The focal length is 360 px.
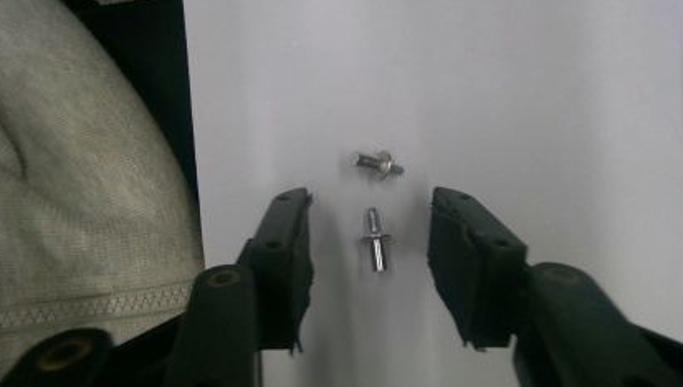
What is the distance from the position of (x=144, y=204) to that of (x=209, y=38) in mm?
82

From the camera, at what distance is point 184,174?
17.2cm

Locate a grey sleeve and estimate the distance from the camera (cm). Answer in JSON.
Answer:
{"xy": [80, 200], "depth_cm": 14.9}

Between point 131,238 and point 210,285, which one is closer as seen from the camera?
point 210,285

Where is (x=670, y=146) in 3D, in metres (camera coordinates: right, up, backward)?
(0.101, 0.015, -0.111)

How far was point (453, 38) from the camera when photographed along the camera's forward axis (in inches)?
4.30

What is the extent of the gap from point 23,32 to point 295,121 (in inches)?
5.62

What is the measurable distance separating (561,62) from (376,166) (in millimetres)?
66

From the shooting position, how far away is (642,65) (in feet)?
0.359

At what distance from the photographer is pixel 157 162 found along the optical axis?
0.535 ft

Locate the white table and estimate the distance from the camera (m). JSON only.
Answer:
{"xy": [500, 95], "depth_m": 0.110}

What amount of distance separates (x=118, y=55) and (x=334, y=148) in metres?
0.159

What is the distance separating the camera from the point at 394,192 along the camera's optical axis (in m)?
0.112

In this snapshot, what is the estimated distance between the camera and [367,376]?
0.115m

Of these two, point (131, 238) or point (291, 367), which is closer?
point (291, 367)

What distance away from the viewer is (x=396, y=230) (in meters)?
0.112

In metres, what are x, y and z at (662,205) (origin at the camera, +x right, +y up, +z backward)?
(0.100, -0.004, -0.112)

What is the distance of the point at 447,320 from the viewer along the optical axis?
0.372ft

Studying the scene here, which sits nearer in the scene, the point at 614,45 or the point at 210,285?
the point at 210,285
